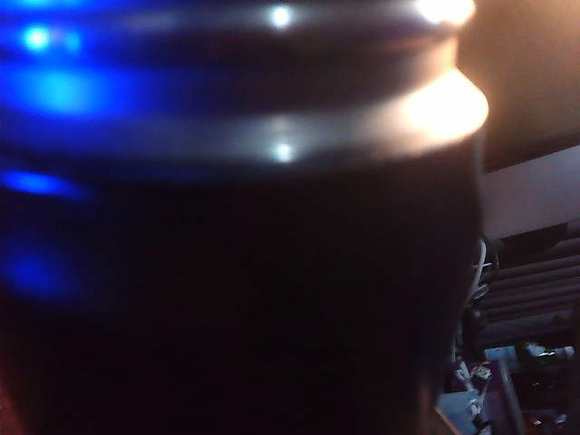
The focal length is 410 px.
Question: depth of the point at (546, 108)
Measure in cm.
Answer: 40.5cm.

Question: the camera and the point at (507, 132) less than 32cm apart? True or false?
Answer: False.

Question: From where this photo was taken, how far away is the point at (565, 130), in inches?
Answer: 15.9in.

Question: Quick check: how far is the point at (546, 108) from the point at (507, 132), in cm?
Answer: 3.9cm.

